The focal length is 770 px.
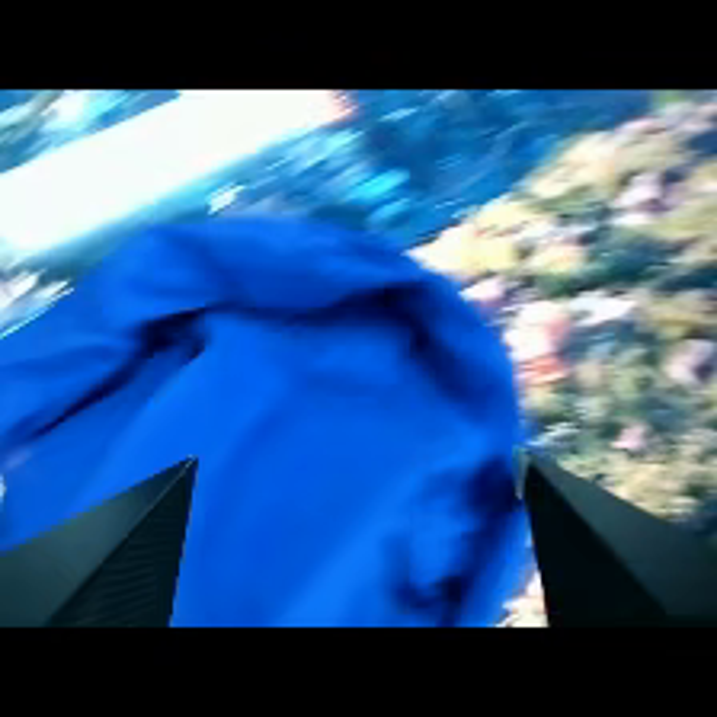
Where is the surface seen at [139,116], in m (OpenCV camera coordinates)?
(-0.106, -0.137, 0.415)

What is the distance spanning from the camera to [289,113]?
1.430 feet

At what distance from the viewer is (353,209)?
43.3 cm

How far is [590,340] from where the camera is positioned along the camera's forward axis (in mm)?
456

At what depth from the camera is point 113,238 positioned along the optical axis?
404 mm

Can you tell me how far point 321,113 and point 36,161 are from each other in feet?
0.514

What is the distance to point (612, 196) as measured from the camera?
472 millimetres

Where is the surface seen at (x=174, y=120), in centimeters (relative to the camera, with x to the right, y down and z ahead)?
(-8.8, -13.7, 41.9)

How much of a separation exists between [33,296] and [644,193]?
365 mm

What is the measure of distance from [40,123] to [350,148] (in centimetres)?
16.7

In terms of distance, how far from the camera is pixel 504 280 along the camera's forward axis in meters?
0.448

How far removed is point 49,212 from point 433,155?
0.216 meters

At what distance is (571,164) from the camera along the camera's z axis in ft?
1.538

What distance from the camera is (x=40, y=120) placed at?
404 mm

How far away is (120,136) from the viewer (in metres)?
0.417

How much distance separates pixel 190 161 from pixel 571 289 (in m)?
0.232

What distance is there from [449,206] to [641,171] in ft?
0.435

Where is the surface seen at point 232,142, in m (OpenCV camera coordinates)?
(-0.058, -0.129, 0.433)
